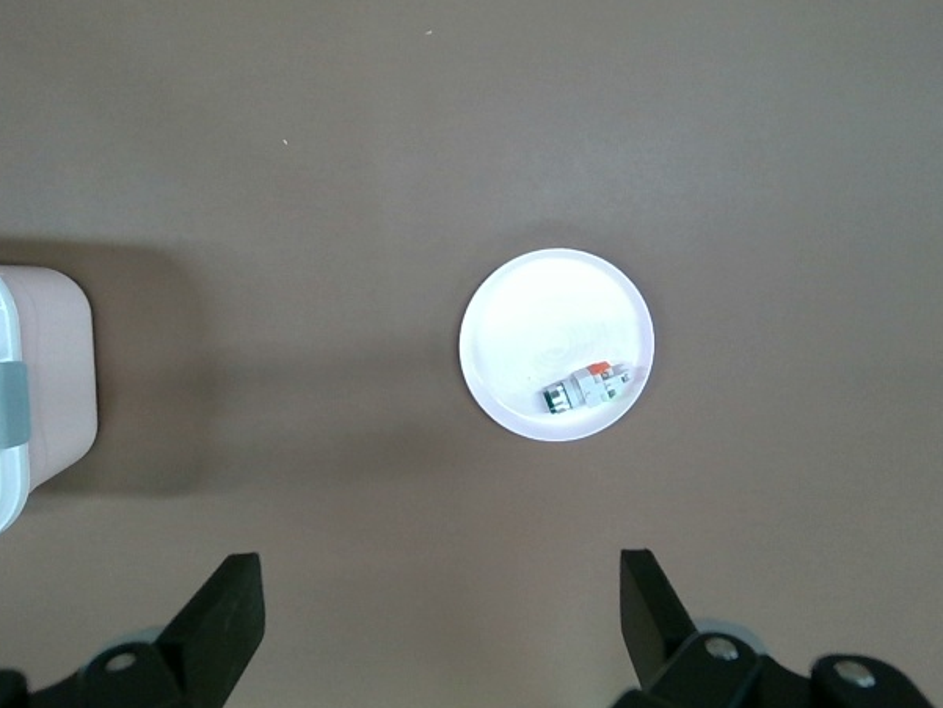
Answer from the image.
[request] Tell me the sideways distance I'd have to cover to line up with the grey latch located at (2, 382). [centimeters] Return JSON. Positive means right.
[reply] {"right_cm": -34.1}
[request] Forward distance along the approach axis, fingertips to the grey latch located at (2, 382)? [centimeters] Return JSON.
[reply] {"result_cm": 28.5}
